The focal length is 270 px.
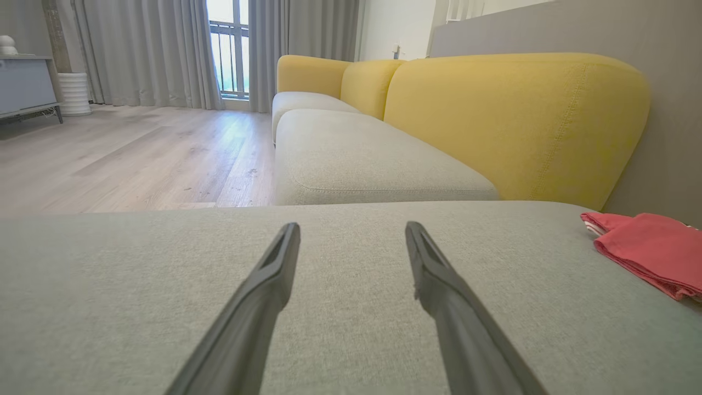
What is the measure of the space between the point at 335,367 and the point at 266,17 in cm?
374.4

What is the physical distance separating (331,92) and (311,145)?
6.767 feet

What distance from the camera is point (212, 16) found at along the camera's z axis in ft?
9.712

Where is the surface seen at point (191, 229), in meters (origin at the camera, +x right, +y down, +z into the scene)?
(-0.178, 0.023, 0.294)

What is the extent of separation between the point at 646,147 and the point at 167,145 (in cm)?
234.8

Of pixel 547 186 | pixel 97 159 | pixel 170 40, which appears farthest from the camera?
pixel 170 40

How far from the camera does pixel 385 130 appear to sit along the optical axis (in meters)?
1.078

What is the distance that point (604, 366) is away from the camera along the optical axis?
18.6cm

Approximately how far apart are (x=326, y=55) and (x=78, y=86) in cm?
250.3

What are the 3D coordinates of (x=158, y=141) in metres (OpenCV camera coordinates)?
(-1.355, -0.475, 1.849)

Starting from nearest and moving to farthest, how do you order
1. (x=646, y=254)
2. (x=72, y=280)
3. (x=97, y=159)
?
1. (x=72, y=280)
2. (x=646, y=254)
3. (x=97, y=159)

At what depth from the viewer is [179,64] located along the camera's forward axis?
2.991 metres

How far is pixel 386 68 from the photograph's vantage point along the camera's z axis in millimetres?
1586

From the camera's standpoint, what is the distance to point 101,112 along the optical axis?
253.0 centimetres

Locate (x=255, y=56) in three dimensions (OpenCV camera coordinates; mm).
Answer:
(-1133, -1805, 3125)

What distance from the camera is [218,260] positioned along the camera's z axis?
0.809ft

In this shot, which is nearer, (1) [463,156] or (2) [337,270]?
(2) [337,270]

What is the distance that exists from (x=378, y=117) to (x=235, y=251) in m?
1.548

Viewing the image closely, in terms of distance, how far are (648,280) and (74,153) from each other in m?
2.308

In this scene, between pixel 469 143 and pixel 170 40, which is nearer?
pixel 469 143

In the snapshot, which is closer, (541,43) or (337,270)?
(337,270)

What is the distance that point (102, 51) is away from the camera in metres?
2.727

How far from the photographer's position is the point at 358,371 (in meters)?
0.167
